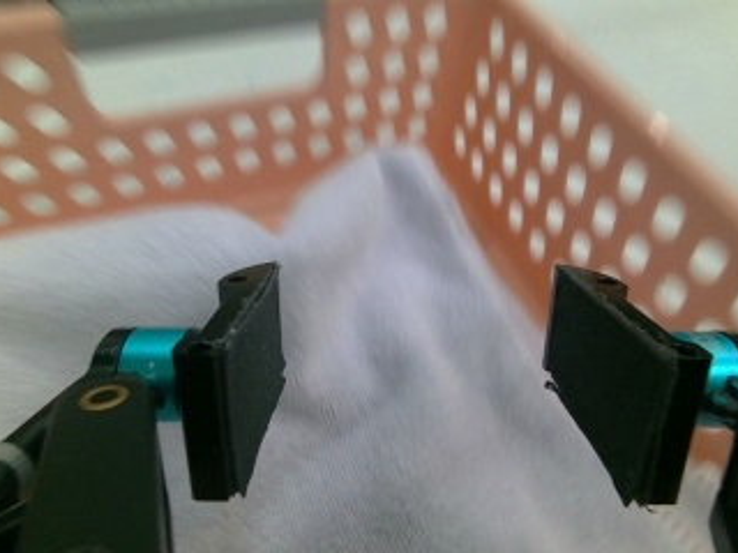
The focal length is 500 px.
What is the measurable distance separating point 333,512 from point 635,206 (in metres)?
0.128

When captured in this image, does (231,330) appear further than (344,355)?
No

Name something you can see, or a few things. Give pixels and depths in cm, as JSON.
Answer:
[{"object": "basket wall", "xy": [570, 148], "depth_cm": 16.4}, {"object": "white cloth", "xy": [397, 286], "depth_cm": 19.8}]

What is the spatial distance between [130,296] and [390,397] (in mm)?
100

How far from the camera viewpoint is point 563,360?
10.1 cm

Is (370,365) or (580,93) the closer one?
(580,93)

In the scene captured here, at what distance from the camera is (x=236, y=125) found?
185mm

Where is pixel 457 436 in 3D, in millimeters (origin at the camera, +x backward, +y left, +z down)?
(-167, -30, 53)

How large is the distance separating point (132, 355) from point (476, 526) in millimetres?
120

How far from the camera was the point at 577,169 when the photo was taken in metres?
0.163

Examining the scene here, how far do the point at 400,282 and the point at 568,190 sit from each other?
0.230 feet

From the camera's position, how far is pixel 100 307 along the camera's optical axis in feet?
0.582

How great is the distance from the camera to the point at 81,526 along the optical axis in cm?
4.5

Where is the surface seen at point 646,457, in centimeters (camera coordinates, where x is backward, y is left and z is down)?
(-7.3, -4.0, 2.6)

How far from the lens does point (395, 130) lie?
8.46 inches

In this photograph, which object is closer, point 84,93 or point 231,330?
point 231,330

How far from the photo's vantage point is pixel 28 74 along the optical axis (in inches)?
5.71

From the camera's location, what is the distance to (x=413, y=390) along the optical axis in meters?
0.174
